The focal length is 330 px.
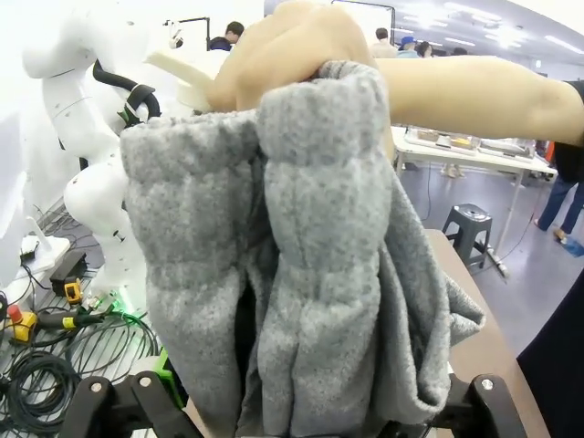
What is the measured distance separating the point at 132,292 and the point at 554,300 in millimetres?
2537

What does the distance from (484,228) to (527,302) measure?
0.614 m

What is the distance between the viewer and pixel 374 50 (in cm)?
362.7

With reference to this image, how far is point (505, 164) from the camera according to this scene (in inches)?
64.58

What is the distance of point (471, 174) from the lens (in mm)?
3975

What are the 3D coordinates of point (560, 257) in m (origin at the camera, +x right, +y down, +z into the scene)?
(2.412, 0.269, 2.264)

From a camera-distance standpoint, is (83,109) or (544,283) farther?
(544,283)

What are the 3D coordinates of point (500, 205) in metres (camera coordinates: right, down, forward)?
(2.298, -0.243, 3.148)

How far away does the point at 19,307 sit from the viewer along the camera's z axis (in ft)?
2.101

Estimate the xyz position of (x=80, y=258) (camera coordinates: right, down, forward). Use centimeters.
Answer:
(-63.9, 9.3, 85.6)

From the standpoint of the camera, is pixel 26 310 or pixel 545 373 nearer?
pixel 545 373

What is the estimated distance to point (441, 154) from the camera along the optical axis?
65.71 inches

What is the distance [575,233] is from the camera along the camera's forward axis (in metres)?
2.632

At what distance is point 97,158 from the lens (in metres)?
0.653

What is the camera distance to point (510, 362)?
0.477 meters

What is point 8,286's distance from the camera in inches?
26.64

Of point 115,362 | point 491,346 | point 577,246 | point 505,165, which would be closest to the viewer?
point 491,346

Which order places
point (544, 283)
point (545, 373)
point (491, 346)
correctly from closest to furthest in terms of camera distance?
point (545, 373) → point (491, 346) → point (544, 283)

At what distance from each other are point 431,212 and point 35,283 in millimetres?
3031

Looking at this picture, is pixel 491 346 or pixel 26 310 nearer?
pixel 491 346

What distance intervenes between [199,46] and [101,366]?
89.91 inches

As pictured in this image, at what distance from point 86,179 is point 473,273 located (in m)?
2.355

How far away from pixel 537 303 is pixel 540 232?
1261 mm
